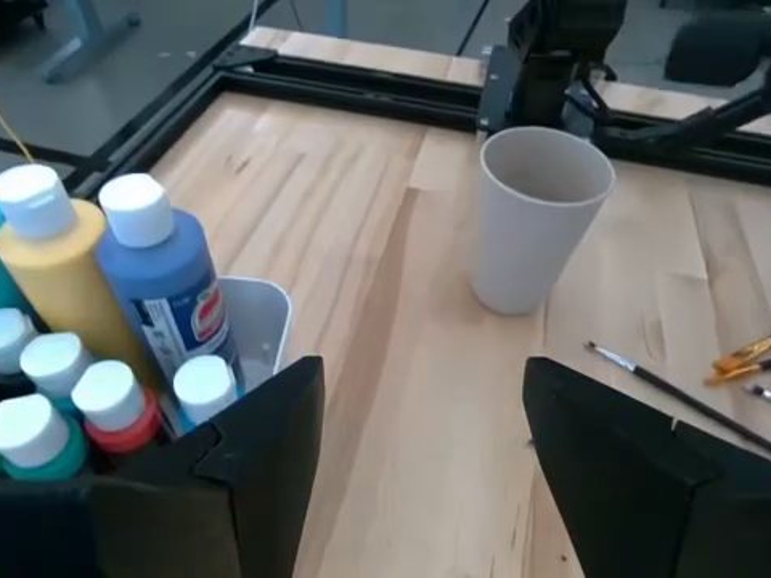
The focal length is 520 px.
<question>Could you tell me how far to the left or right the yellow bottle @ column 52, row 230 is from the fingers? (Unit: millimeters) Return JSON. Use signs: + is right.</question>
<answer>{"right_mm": -159}</answer>
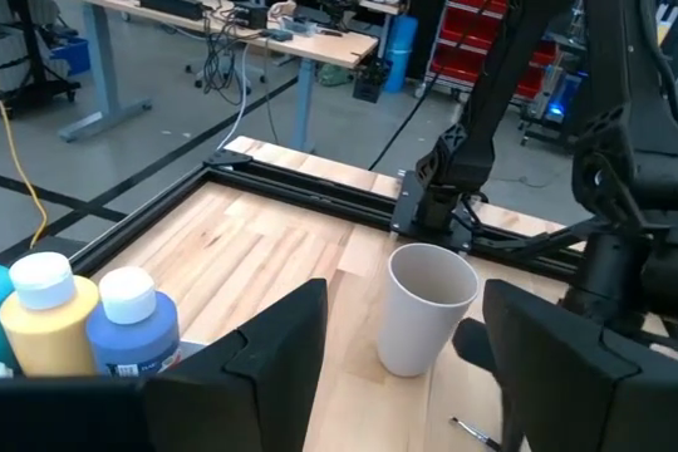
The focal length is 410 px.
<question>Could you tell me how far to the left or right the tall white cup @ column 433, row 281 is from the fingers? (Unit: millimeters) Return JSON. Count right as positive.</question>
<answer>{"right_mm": 52}</answer>
